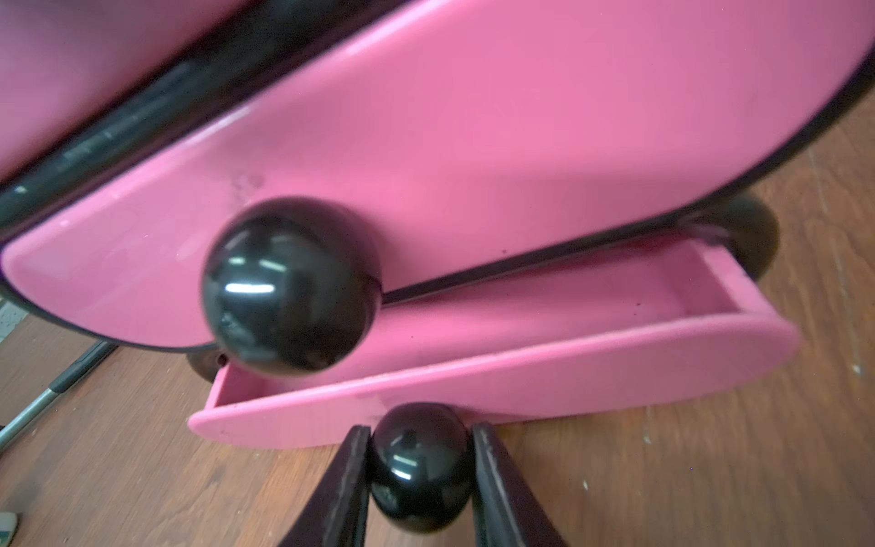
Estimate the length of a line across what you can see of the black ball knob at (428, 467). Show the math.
True size ≈ 2.7 cm
Opposite edges: (370, 467), (474, 467)
Apparent size = 474 - 370 = 104 px
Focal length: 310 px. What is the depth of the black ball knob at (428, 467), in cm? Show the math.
Distance = focal length × true size / apparent size = 310 × 2.7 / 104 = 8.0 cm
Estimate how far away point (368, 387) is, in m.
0.089
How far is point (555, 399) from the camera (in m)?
0.088
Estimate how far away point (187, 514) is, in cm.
14.6
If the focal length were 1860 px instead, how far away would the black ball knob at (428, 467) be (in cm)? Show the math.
Distance = focal length × true size / apparent size = 1860 × 2.7 / 104 = 48.3 cm
